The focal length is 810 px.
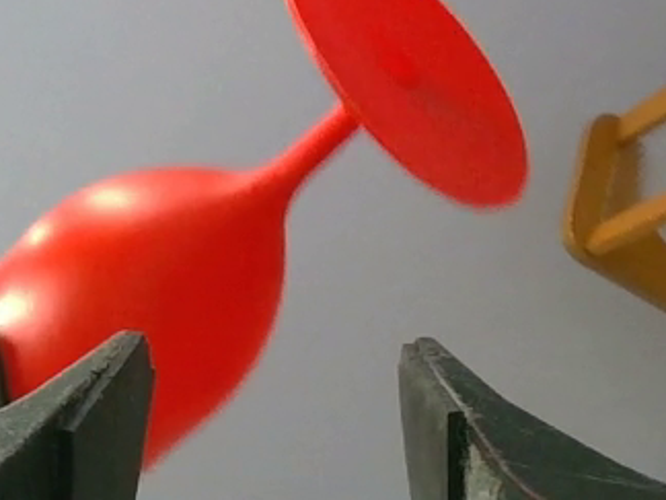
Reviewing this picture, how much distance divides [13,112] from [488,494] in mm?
576

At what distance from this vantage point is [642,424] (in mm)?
704

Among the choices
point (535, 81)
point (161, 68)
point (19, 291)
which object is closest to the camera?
point (19, 291)

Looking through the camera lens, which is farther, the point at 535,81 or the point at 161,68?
the point at 535,81

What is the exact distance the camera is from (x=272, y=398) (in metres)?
0.65

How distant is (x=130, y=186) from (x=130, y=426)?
3.68 inches

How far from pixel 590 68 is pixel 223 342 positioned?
52.6cm

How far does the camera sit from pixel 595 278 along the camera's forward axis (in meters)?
0.68

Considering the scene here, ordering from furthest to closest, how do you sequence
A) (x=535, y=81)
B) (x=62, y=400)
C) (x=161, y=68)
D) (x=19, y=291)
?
(x=535, y=81) → (x=161, y=68) → (x=19, y=291) → (x=62, y=400)

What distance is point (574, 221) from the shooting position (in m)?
0.48

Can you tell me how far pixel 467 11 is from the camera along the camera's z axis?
0.63m

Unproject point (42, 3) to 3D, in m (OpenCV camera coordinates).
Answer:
(-0.212, -0.180, 0.582)

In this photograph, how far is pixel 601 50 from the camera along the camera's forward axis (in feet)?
2.15

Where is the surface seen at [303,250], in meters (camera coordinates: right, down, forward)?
(-0.024, 0.000, 0.634)

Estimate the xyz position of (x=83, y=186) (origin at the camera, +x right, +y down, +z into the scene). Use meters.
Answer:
(-0.188, -0.048, 0.603)

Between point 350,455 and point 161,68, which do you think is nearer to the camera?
point 161,68

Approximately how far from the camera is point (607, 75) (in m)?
0.66

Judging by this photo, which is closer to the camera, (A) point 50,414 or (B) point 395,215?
(A) point 50,414

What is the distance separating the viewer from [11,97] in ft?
1.93

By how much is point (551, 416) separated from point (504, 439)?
2.062 ft

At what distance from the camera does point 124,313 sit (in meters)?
0.21

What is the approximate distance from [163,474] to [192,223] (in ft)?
1.57

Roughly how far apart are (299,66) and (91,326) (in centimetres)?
43.4
